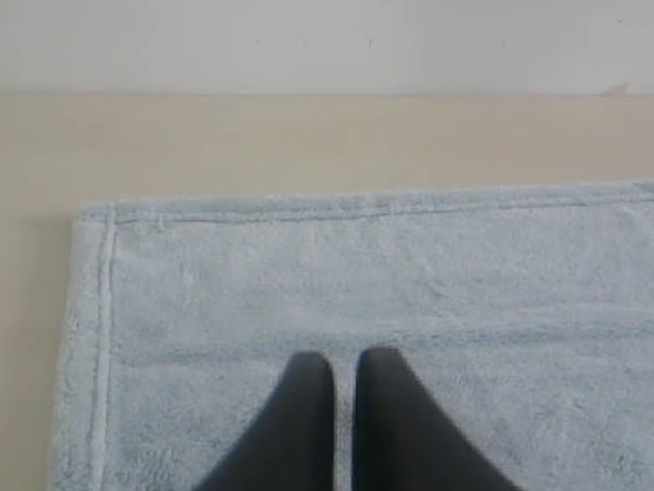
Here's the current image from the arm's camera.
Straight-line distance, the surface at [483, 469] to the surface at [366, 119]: 0.570 metres.
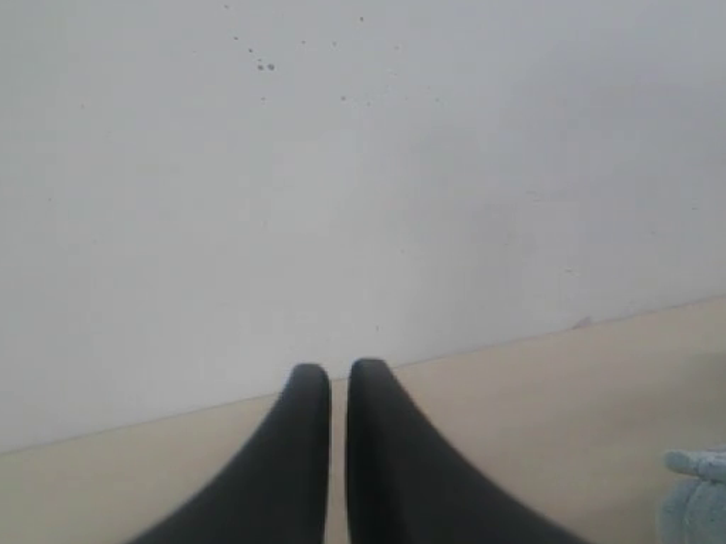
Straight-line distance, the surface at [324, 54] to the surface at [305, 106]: 0.048 metres.
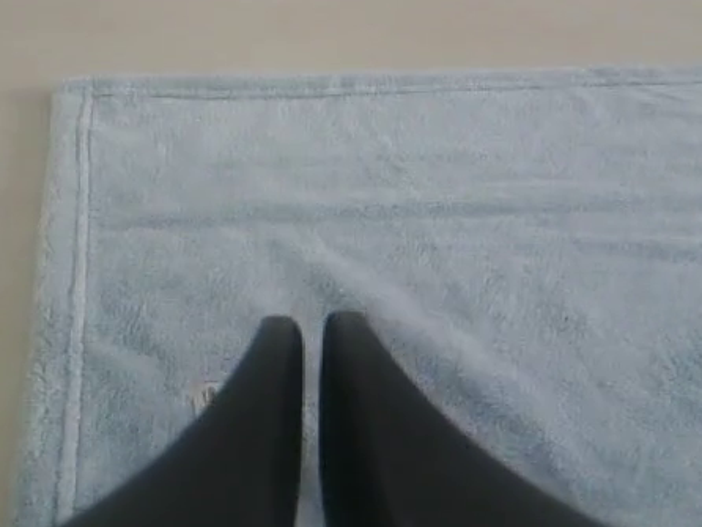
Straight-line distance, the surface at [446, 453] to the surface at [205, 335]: 0.270 metres.
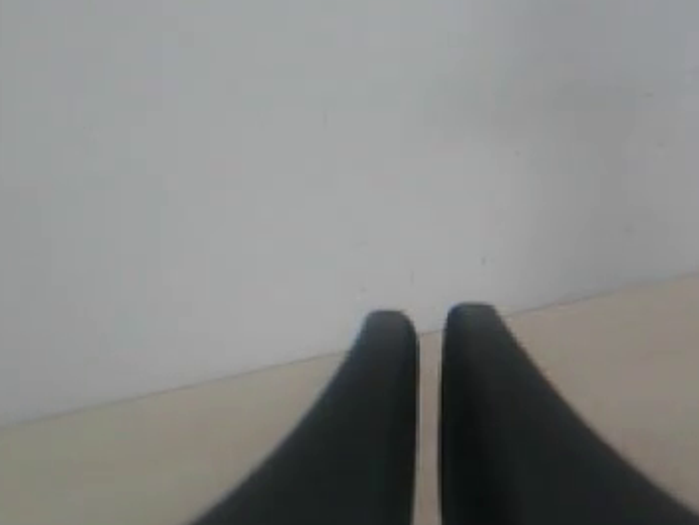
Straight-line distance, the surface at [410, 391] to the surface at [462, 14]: 0.557 metres.
